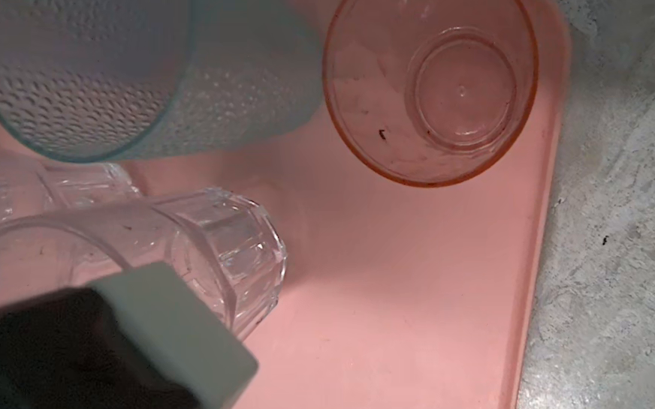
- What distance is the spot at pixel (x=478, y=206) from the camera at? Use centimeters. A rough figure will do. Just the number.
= 24
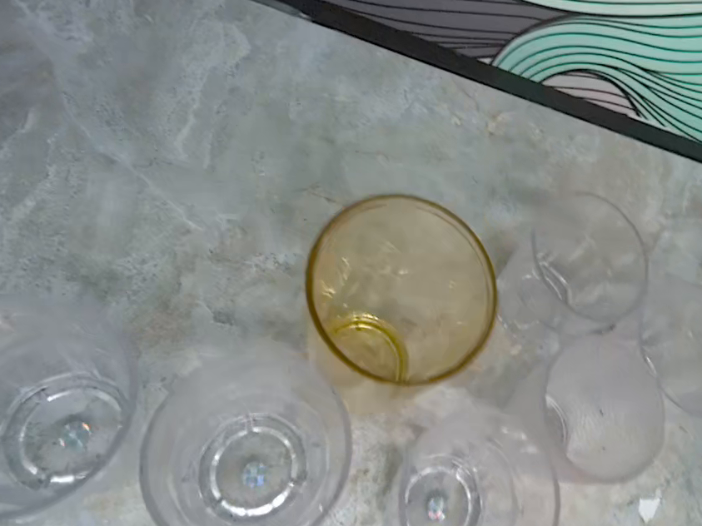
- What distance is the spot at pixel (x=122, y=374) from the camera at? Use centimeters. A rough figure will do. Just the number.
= 36
